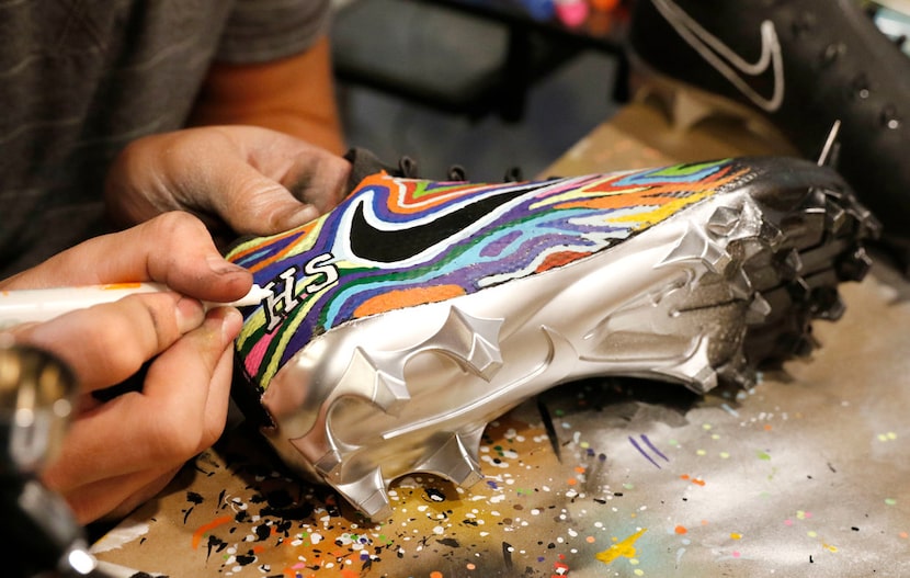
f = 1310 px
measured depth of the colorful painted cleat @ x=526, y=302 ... 551mm
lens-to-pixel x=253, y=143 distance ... 643mm
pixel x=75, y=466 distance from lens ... 490mm
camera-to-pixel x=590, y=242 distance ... 571mm
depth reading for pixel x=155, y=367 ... 506mm
